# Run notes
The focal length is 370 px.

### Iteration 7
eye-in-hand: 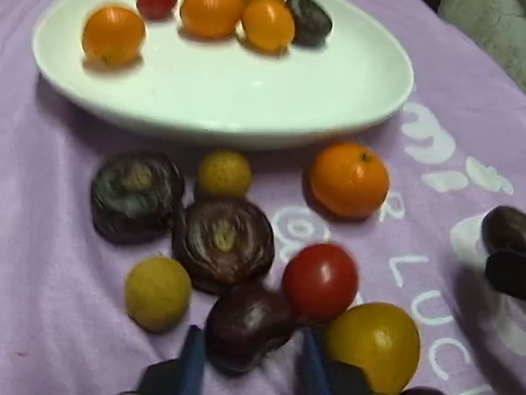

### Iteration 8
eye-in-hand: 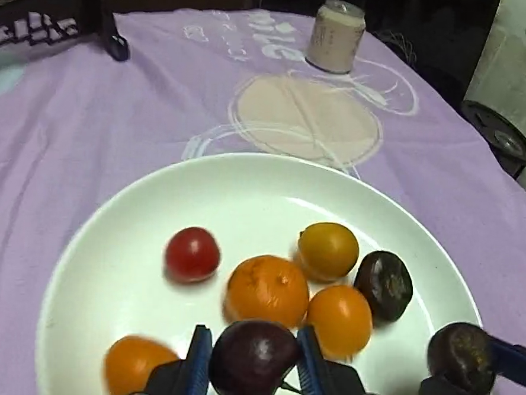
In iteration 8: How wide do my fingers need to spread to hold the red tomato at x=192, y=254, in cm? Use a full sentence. The red tomato at x=192, y=254 measures 3.2 cm across.
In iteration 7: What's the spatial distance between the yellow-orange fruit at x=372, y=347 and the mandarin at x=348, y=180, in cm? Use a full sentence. Going straight from the yellow-orange fruit at x=372, y=347 to the mandarin at x=348, y=180 covers 7.8 cm.
